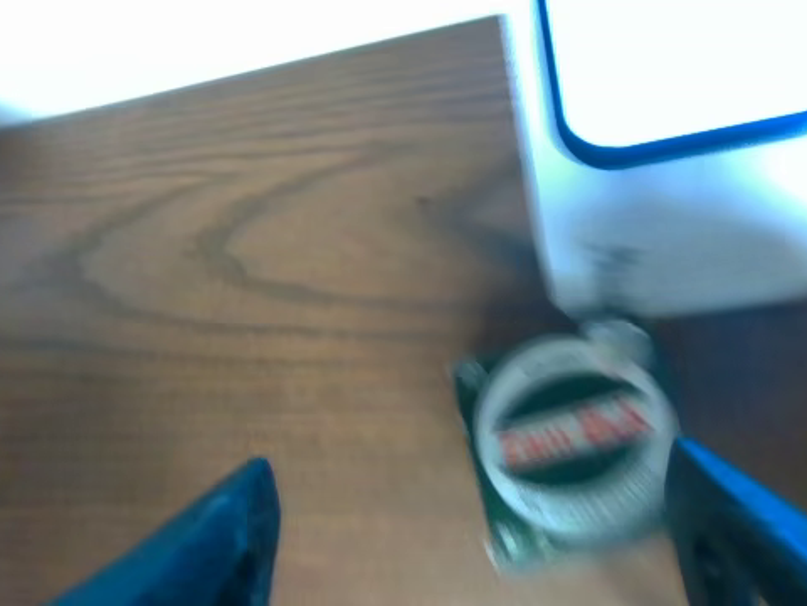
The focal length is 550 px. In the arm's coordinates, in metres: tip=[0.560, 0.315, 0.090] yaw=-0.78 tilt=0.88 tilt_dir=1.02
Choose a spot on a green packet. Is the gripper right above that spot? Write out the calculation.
Green packet: at (569, 418)
Where the gripper would land: (523, 519)
Error right in the picture ≈ 0.016 m
Error up in the picture ≈ 0.028 m
Picture right, in the arm's axes = (cos(yaw), sin(yaw)) = (cos(-0.78), sin(-0.78)) = (0.711, -0.703)
Picture up, in the arm's axes = (-sin(yaw), cos(yaw)) = (0.703, 0.711)
Move = error right × picture right + error up × picture up = 0.016 × (0.711, -0.703) + 0.028 × (0.703, 0.711) = (0.031, 0.009) m
Goal = tip + move = (0.560, 0.315) + (0.031, 0.009) = (0.591, 0.324) m
Distance to move = √(0.031² + 0.009²) = 0.032 m
Lined up (within 0.02 m)? 0.032 ≥ 0.02, so no
